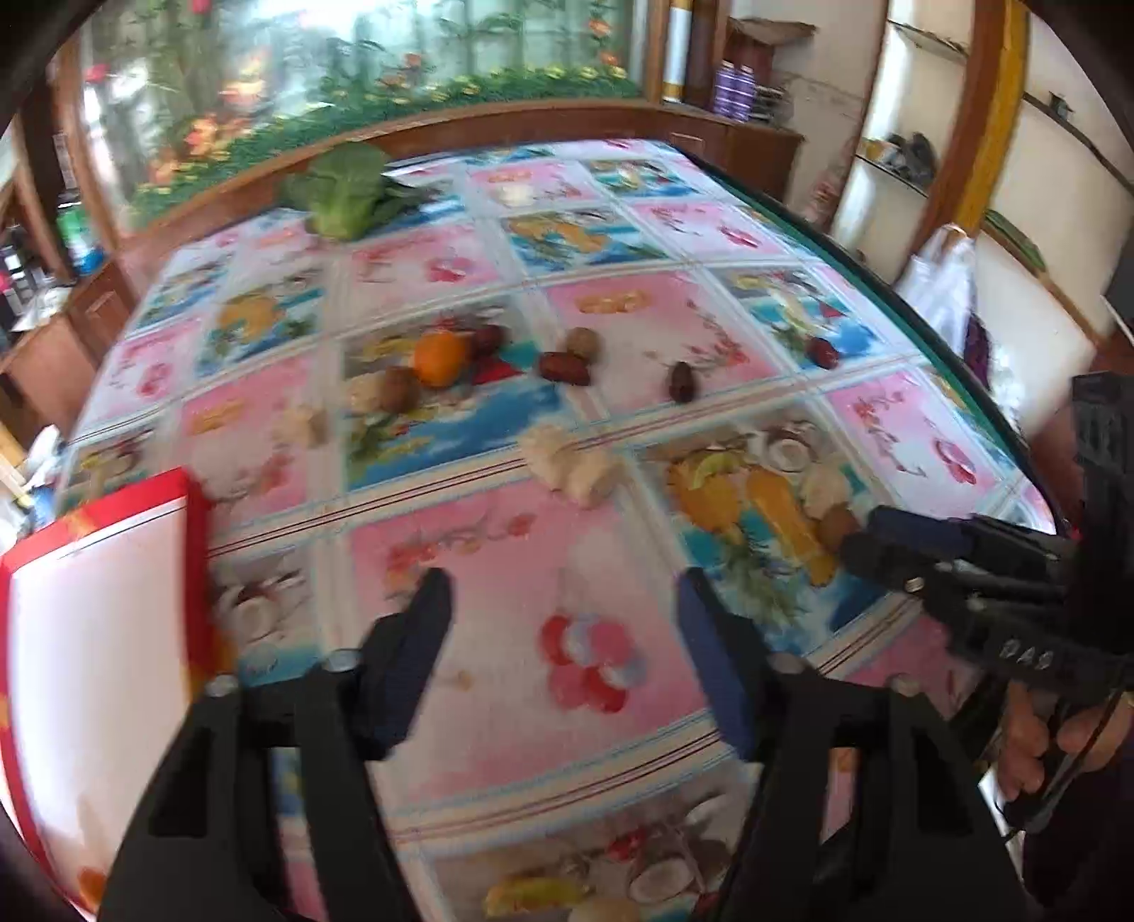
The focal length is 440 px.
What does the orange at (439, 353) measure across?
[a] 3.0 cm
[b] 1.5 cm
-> a
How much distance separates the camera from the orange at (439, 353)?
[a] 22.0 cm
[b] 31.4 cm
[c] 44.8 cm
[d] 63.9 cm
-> a
